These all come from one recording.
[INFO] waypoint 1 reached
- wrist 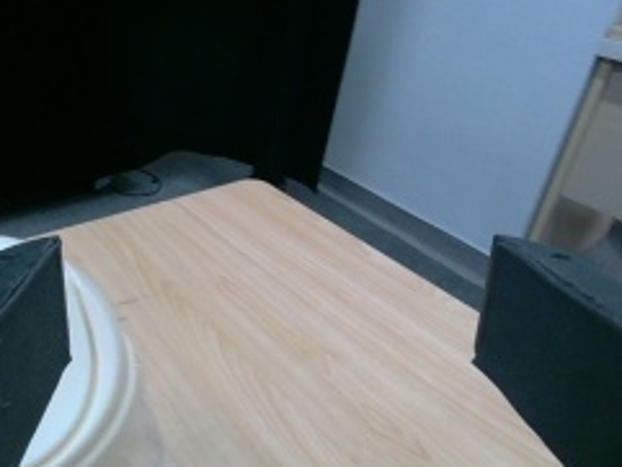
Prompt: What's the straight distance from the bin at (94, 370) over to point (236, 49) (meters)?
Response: approx. 1.62 m

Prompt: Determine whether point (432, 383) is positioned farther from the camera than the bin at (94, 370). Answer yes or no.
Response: yes

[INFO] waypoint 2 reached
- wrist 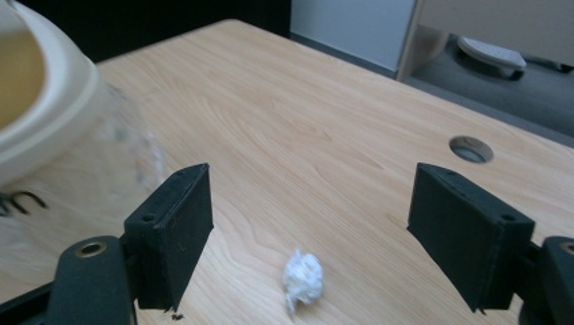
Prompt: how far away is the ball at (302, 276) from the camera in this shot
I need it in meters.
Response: approx. 0.22 m

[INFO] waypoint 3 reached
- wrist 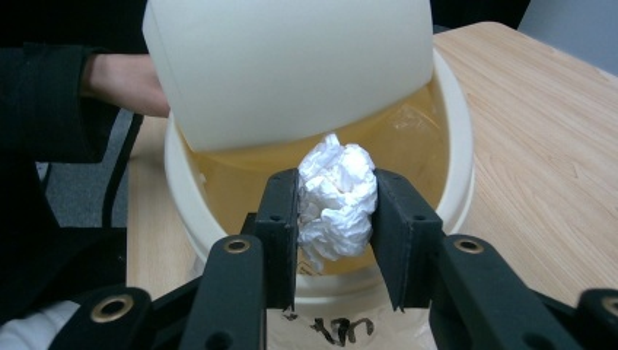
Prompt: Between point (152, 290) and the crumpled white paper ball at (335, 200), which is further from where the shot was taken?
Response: point (152, 290)

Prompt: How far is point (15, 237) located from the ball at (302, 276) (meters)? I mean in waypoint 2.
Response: approx. 0.18 m

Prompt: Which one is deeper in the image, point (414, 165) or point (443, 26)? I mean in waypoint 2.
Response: point (443, 26)

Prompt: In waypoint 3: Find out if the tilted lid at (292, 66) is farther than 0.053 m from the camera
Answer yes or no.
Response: yes

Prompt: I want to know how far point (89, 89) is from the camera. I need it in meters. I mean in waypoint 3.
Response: approx. 0.24 m

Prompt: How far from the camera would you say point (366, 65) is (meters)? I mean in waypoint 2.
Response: approx. 1.62 m

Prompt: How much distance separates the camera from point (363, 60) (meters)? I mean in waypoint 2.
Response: approx. 1.61 m

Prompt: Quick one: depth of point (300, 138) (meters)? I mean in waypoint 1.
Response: approx. 1.80 m

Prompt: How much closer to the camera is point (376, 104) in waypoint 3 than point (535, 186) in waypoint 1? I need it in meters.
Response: 1.46 m

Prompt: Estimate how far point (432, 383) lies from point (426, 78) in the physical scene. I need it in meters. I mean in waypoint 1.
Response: approx. 1.31 m

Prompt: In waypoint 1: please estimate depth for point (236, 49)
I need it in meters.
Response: approx. 1.71 m

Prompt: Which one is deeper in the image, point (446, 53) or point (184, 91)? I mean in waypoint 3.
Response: point (446, 53)

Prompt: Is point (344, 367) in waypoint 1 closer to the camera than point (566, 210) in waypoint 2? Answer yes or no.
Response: no

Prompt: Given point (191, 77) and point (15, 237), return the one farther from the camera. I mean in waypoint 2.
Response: point (191, 77)

